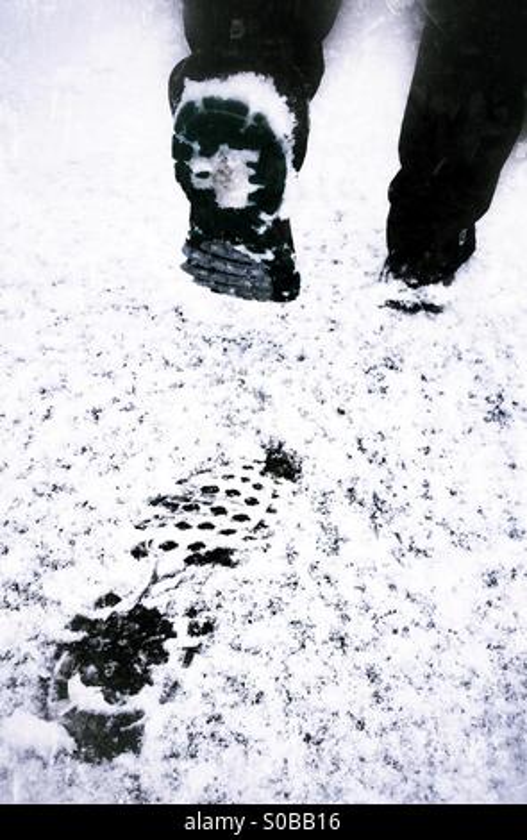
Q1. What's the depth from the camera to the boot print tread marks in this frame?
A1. ~52 cm

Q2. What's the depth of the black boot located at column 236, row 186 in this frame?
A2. ~63 cm

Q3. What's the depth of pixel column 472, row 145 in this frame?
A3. ~62 cm

